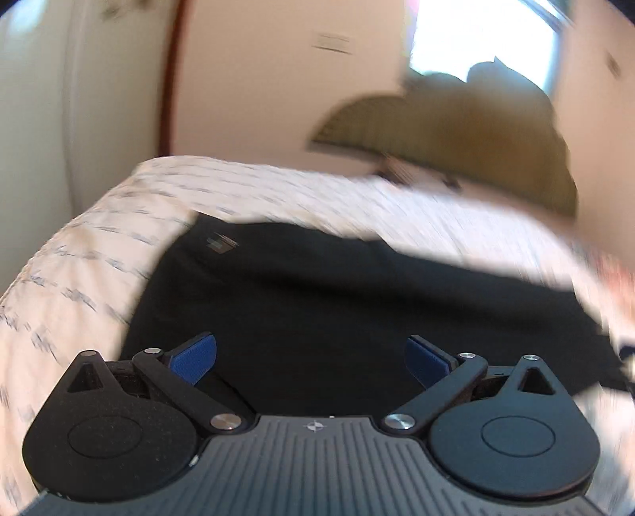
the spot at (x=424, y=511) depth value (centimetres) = 3.5
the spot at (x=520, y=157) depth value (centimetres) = 147.9
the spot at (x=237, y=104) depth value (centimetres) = 134.6
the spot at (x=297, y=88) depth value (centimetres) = 132.3
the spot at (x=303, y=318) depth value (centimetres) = 27.7
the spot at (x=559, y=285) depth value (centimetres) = 51.8
